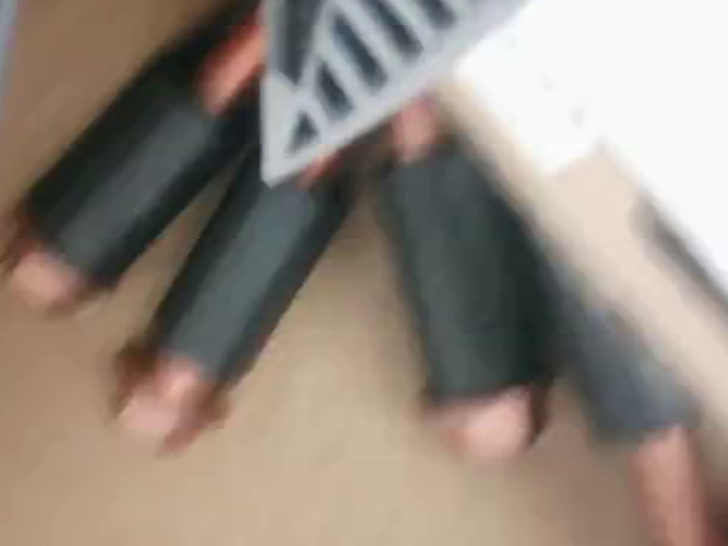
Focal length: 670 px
Measured in 3D, the distance from the point at (x=266, y=217) to the point at (x=116, y=336) is 56 millimeters.
Measured from the camera, the point at (x=171, y=126) is 156 millimeters away.
The point at (x=266, y=217) lies at roughly 160 millimeters from the camera.
Looking through the camera, the point at (x=186, y=322) is about 158 millimeters away.
The distance separating the point at (x=147, y=488) and the point at (x=458, y=537) is roughly 81 millimeters.
